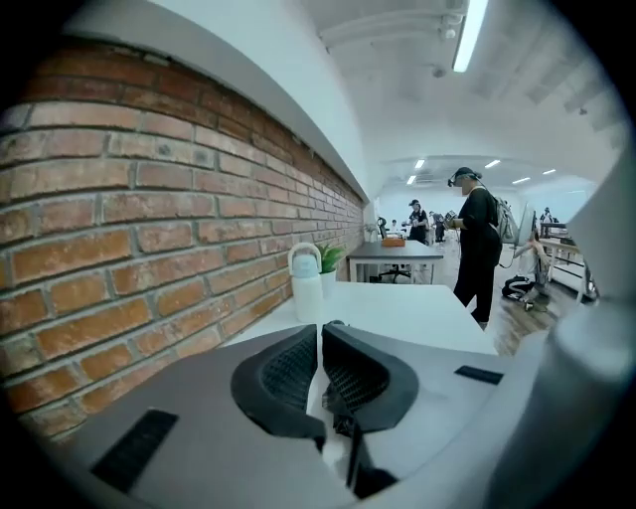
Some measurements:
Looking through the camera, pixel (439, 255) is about 1013 mm away.
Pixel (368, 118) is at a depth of 2176 mm.
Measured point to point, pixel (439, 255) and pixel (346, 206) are 956 mm apart.
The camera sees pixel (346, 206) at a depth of 1452 mm.
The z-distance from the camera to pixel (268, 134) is 464 mm.
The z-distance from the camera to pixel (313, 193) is 803 mm.
